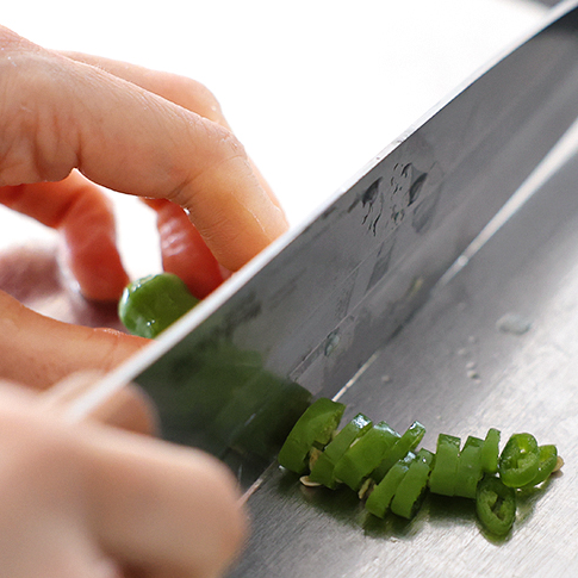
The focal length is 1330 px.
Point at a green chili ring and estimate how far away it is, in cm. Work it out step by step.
Position in the image: (310, 434)
Opposite edges: (285, 468), (334, 402)
Size in the image = sqrt((334 - 285)**2 + (468 - 402)**2) = 82 px
Real size ~ 1.5 cm
Depth = focal length * real size / size in the image = 1330 * 1.5 / 82 = 24.3 cm
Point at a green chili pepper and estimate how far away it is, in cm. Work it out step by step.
Position in the image: (154, 304)
Opposite edges: (120, 321), (186, 289)
Size in the image = sqrt((186 - 120)**2 + (321 - 289)**2) = 73 px
Real size ~ 1.4 cm
Depth = focal length * real size / size in the image = 1330 * 1.4 / 73 = 25.5 cm
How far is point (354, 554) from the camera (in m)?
0.230
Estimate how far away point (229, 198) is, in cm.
24.5
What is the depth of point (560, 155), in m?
0.314
